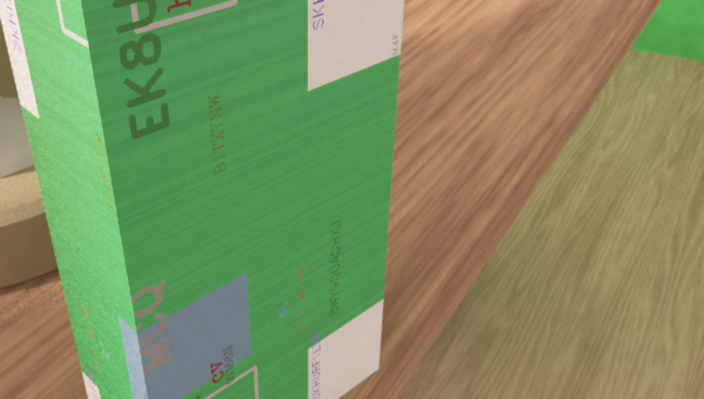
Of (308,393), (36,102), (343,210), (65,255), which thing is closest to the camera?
(36,102)

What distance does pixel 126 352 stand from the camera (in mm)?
194

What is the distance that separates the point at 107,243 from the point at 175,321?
28 mm

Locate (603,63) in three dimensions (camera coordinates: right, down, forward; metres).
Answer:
(0.161, -0.087, 0.506)

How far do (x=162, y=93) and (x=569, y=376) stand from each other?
1.48 meters

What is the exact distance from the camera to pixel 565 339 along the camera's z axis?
1.60 meters

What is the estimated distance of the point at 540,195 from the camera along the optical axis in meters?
2.04

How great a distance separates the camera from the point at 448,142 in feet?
1.35

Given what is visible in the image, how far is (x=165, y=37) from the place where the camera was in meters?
0.15

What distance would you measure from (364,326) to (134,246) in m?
0.10

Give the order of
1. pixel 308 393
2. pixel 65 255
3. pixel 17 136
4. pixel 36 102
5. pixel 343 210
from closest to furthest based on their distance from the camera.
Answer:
pixel 36 102
pixel 65 255
pixel 343 210
pixel 308 393
pixel 17 136

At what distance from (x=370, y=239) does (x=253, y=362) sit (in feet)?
0.17

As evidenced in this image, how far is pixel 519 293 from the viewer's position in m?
1.71

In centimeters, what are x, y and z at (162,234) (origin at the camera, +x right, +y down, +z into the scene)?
(-4.2, 0.8, 17.6)

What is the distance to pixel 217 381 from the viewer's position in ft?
0.70

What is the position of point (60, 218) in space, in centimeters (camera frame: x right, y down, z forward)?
(-7.1, 0.5, 19.1)

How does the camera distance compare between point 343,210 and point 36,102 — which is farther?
point 343,210

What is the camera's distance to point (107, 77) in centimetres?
14.9

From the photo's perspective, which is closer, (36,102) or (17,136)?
(36,102)

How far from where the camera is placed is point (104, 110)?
15.2 cm

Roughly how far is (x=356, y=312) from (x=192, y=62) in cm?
11.5

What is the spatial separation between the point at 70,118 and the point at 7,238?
0.15 m

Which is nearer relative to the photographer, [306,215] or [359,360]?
[306,215]
